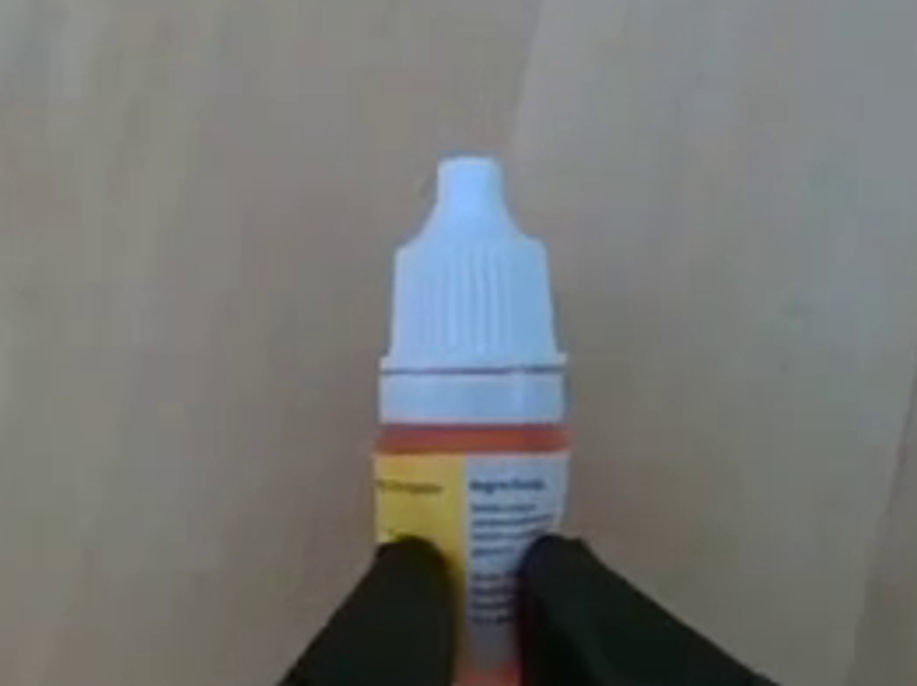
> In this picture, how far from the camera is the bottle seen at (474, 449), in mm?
It's about 104 mm away.
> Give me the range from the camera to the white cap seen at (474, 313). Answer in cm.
It's 10.6 cm away.
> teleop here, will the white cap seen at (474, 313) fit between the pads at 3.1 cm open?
yes
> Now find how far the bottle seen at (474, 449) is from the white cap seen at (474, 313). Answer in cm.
About 1.3 cm apart.
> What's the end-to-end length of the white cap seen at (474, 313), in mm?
21 mm end to end.
